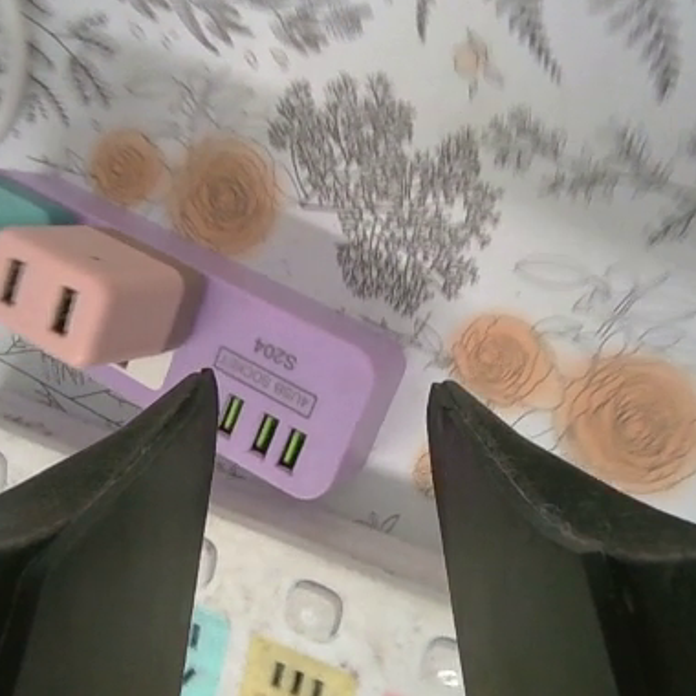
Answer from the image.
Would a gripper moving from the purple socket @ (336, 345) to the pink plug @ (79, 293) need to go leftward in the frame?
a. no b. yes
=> b.
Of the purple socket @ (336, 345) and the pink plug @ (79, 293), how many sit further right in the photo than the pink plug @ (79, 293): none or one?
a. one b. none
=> a.
